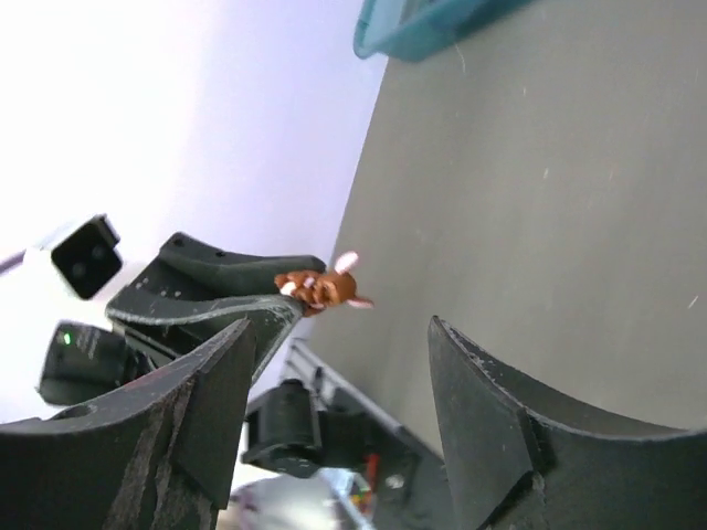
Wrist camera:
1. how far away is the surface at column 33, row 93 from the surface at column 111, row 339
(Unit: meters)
0.477 m.
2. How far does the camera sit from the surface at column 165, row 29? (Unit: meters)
0.643 m.
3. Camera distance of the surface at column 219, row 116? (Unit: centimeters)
69.4 cm.
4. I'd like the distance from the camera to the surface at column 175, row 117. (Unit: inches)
26.2 in.
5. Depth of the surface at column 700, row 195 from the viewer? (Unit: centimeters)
28.0 cm.
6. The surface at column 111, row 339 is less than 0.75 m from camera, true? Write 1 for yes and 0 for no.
1
